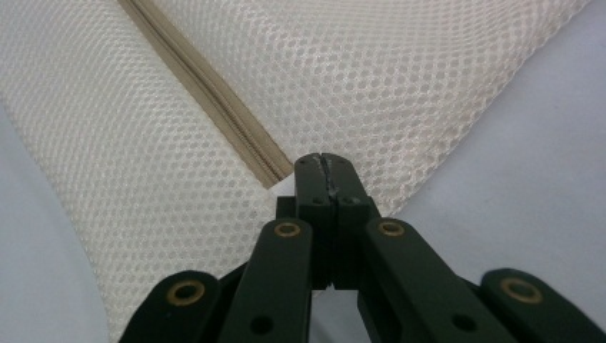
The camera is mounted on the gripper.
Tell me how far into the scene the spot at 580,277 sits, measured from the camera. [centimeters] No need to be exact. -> 9 cm
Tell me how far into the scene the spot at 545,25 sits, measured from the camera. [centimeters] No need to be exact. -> 11 cm
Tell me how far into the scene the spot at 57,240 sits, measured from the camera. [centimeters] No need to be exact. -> 14 cm
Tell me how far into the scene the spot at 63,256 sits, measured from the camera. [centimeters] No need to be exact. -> 14 cm
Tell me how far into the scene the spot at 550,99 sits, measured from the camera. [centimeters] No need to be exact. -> 11 cm
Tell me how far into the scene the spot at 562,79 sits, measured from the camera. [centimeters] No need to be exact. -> 12 cm
